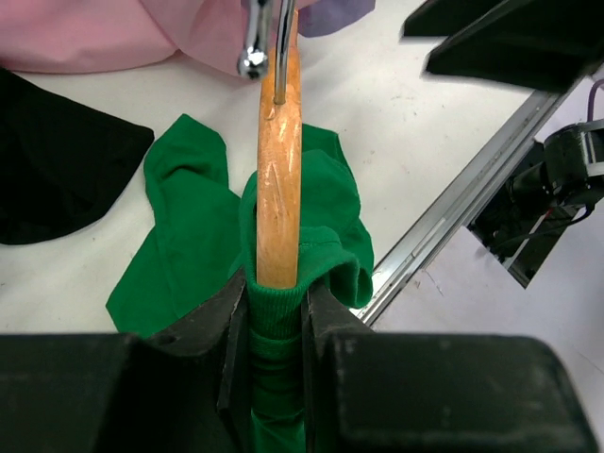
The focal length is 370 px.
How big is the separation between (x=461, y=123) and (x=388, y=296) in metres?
0.296

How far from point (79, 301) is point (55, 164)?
0.156 meters

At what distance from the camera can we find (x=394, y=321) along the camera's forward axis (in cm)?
44.5

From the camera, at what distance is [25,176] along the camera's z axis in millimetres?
391

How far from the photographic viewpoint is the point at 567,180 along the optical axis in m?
0.416

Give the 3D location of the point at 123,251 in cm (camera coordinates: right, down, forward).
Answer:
(-19.0, 2.4, 40.7)

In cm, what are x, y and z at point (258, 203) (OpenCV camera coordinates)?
(-1.1, -0.8, 11.0)

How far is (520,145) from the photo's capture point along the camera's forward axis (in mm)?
563

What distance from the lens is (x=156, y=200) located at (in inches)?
16.34

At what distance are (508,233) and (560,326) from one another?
141mm

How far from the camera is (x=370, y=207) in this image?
485mm

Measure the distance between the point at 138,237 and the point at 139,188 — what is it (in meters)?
0.059

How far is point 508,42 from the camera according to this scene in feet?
0.635

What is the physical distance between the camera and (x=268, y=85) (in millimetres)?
105

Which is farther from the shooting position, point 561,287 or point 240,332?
point 561,287

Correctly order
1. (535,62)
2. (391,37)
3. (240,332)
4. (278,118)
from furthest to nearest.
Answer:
(391,37)
(535,62)
(278,118)
(240,332)

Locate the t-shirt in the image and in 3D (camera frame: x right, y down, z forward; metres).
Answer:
(189,226), at (-0.119, -0.004, 0.416)

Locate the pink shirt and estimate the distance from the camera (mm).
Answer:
(142, 33), 442 mm

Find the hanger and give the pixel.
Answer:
[280,170]

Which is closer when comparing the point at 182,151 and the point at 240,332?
the point at 240,332
